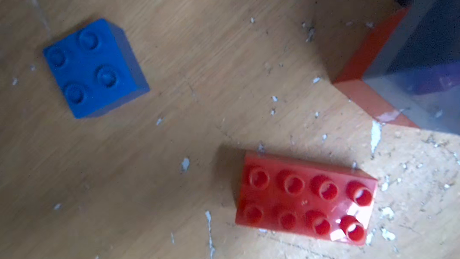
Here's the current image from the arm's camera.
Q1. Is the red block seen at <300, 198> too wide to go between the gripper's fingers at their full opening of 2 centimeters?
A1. yes

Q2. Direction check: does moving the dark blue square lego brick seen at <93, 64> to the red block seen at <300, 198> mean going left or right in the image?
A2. right

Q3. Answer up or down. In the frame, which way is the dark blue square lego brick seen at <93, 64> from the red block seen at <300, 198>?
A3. up

